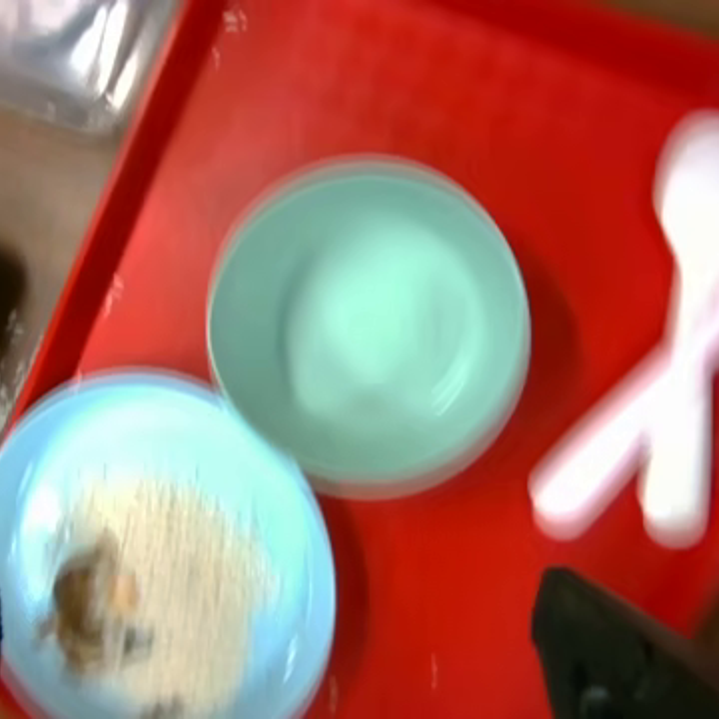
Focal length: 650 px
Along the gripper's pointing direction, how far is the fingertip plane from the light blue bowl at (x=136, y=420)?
That'd be 20.3 centimeters.

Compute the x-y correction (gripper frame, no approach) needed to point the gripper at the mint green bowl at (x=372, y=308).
It's 4.6 centimeters right and 2.8 centimeters down.

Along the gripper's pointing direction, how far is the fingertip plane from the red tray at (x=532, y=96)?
That'd be 21.8 centimeters.

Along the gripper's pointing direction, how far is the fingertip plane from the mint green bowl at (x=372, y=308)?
That'd be 19.8 centimeters.

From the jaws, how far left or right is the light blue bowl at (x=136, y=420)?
Around 6.4 centimeters left.

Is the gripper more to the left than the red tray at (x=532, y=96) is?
Yes

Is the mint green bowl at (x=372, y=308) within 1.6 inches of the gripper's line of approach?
No

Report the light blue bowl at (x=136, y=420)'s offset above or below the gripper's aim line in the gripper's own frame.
You'd move 8.8 centimeters down.

